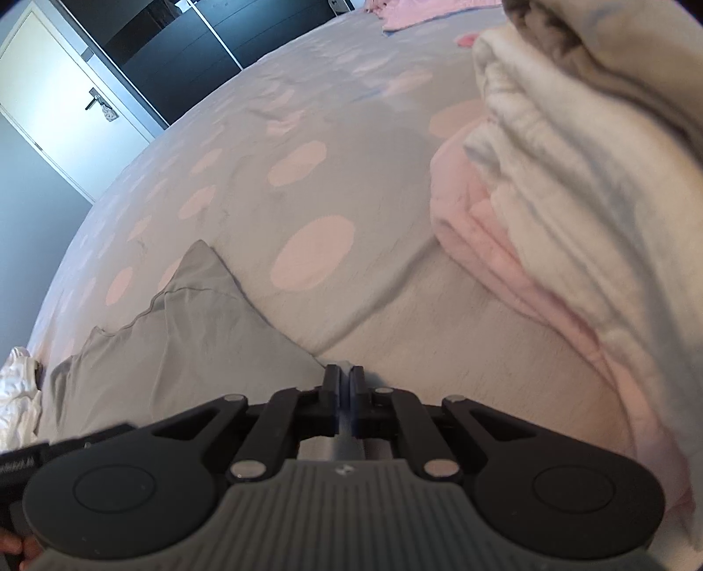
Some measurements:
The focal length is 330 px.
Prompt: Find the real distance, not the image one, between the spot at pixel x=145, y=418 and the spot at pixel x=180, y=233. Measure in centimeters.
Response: 25.3 cm

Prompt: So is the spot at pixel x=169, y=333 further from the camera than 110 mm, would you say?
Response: Yes

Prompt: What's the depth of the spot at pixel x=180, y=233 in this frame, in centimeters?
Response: 39.0 cm

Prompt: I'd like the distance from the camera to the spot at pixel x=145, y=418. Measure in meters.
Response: 0.226 m

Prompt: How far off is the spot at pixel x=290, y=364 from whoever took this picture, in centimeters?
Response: 19.3 cm

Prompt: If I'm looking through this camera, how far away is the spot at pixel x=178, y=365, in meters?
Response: 0.242 m

